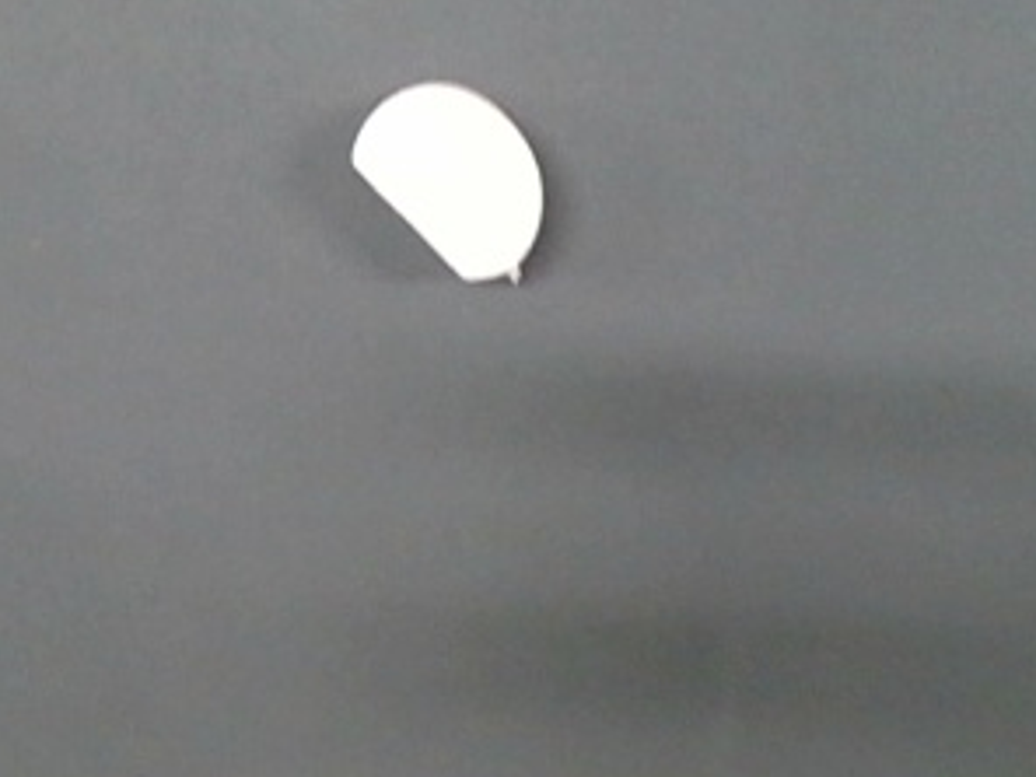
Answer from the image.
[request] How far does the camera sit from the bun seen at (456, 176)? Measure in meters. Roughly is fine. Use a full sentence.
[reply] The z-distance from the camera to the bun seen at (456, 176) is 0.42 meters.
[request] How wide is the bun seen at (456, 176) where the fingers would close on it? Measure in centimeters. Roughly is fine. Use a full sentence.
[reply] Edge to edge, the bun seen at (456, 176) spans 5 centimeters.
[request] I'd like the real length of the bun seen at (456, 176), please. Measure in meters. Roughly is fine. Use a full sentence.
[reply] The physical length of the bun seen at (456, 176) comes to roughly 0.07 meters.
